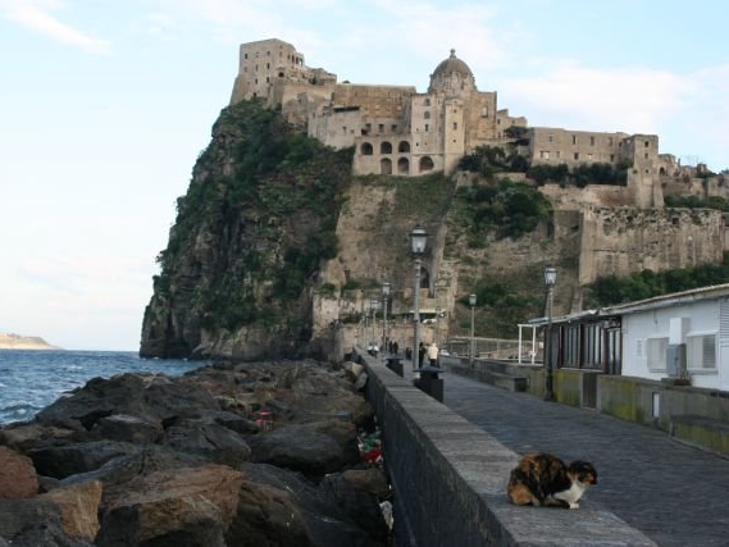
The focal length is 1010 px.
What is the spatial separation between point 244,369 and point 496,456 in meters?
41.1

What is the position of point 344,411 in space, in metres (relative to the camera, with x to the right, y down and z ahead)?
(-0.41, 2.74, 19.99)

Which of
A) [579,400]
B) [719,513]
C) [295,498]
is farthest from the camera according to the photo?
[579,400]

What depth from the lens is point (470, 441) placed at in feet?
26.3

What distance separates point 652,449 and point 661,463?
1.44 m

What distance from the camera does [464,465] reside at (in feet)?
21.7

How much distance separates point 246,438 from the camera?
14.5 m

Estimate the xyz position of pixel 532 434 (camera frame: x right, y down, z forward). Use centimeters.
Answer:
(247, 238, 1486)

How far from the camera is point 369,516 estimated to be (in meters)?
11.8

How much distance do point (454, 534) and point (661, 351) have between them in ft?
43.1

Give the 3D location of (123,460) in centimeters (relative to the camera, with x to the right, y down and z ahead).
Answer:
(-234, 182, 983)

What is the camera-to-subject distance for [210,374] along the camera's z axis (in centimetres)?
3903

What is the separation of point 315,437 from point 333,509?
9.52 ft

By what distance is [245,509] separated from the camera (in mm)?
9434

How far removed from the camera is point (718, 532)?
7.15 metres

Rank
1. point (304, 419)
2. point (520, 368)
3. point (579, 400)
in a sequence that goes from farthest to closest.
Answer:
point (520, 368)
point (579, 400)
point (304, 419)

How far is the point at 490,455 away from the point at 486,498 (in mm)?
1809

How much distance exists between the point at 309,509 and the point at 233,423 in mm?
5886

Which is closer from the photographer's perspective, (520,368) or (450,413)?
(450,413)

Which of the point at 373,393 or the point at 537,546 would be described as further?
the point at 373,393

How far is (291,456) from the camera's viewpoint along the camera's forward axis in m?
13.6

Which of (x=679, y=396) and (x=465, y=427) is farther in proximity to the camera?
(x=679, y=396)

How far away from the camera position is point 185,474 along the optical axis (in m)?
8.80
